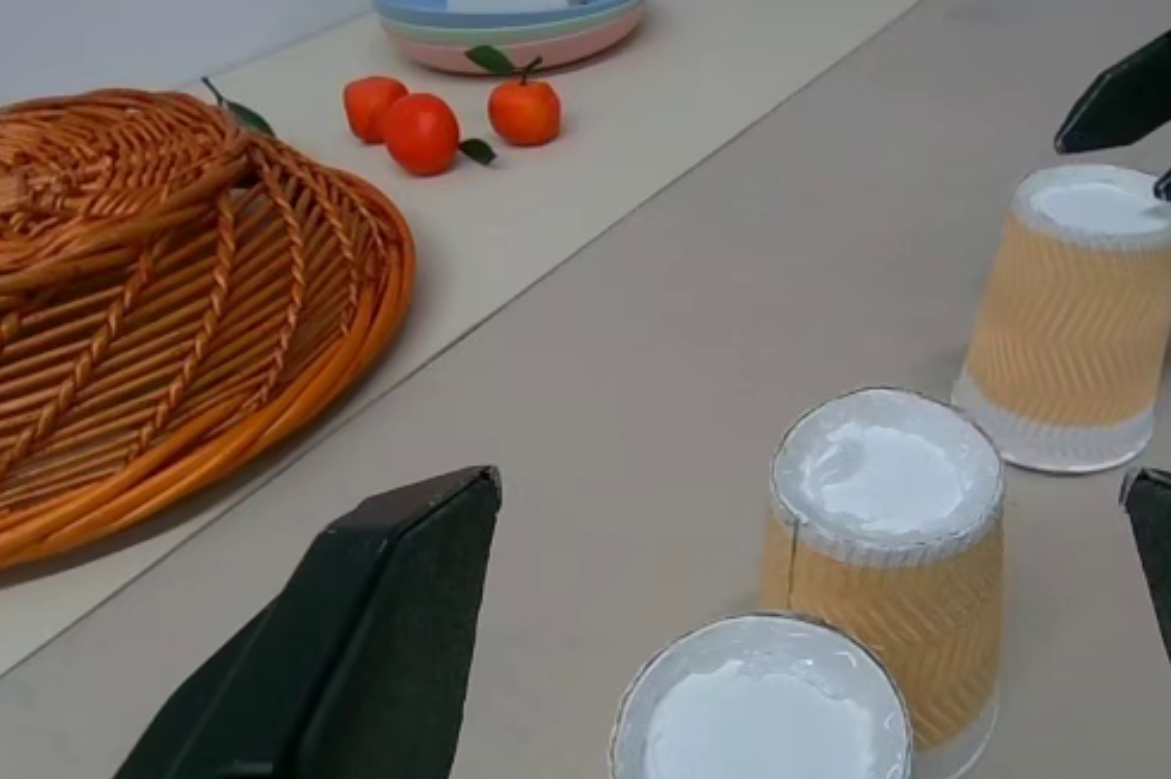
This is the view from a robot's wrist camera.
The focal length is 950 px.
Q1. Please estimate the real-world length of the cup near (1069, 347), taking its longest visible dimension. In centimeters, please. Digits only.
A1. 9.9

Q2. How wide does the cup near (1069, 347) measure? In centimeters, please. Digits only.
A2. 5.7

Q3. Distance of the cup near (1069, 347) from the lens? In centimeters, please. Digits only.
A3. 29.3

